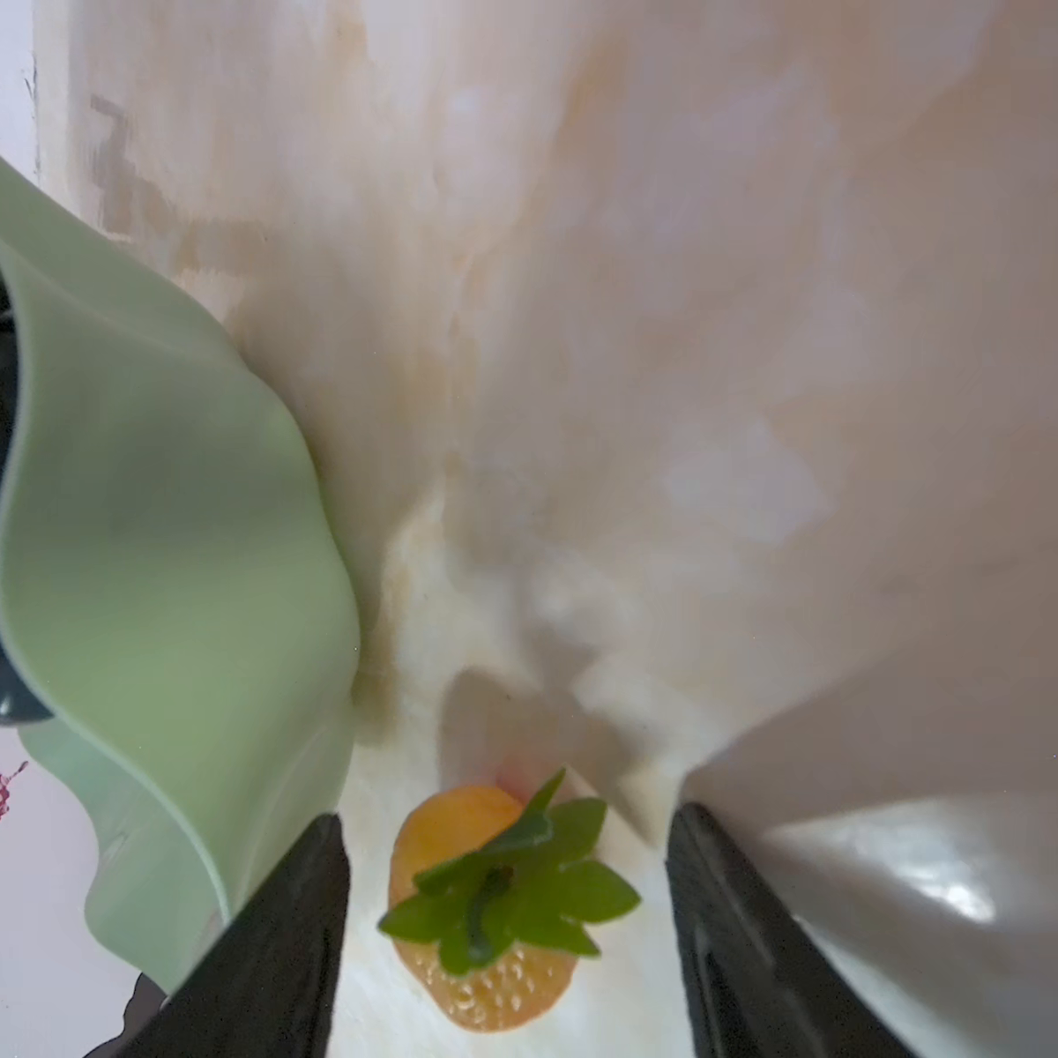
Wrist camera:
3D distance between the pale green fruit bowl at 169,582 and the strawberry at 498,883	7 centimeters
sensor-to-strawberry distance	10 centimeters
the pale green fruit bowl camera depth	9 centimeters
